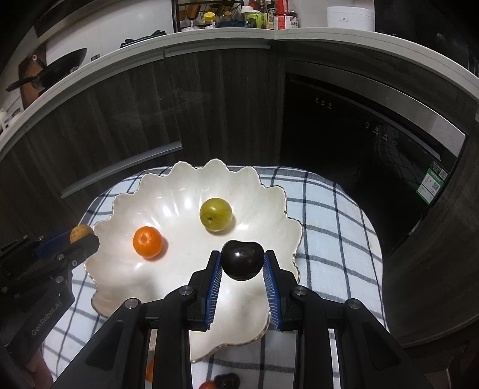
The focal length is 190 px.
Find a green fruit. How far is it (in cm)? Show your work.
Pixel: (215, 211)
Endpoints: (216, 197), (216, 231)
Apparent span = 231 - 197 = 34 px
Actual span: about 4.7 cm
Depth = focal length * actual span / apparent span = 190 * 4.7 / 34 = 26.3 cm
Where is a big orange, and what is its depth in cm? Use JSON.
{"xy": [147, 239], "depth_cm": 22.6}
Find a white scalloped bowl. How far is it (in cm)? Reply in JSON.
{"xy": [167, 203], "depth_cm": 29.3}
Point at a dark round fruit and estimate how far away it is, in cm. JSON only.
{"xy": [242, 259], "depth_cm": 11.0}
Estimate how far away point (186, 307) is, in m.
0.065
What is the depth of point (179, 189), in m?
0.297
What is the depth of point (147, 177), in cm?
27.8
